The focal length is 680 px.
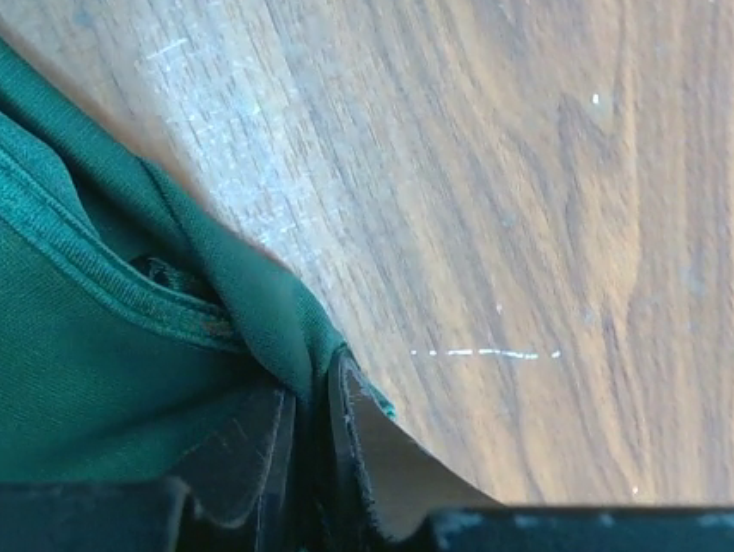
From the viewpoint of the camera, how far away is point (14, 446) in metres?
0.130

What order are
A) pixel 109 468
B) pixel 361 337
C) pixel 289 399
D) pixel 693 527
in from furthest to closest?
1. pixel 361 337
2. pixel 109 468
3. pixel 289 399
4. pixel 693 527

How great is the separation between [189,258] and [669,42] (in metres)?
0.126

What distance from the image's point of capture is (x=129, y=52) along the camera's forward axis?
125 mm

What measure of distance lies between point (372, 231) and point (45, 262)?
0.227 feet

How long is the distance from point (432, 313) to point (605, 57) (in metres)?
0.073

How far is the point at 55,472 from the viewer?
13.5cm

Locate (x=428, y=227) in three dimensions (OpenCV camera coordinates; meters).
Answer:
(0.014, -0.011, 0.159)

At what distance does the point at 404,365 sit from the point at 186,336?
5.8 cm

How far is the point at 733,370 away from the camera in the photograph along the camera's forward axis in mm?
213

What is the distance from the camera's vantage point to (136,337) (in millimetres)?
130

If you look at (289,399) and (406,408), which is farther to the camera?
(406,408)

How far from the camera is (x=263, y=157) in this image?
0.459 ft

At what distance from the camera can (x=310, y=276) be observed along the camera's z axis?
0.497 ft

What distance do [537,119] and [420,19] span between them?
0.124ft

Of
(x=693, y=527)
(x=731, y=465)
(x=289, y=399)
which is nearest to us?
(x=693, y=527)

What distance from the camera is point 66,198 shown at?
0.389 ft

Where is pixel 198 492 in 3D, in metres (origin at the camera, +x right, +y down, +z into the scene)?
(-0.019, 0.024, 0.074)

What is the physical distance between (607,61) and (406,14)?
0.053 m

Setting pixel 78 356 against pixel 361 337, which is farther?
pixel 361 337

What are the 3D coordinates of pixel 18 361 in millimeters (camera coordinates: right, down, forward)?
(-67, 16, 124)

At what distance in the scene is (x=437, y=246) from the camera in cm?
16.2

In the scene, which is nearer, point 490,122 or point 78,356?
point 78,356
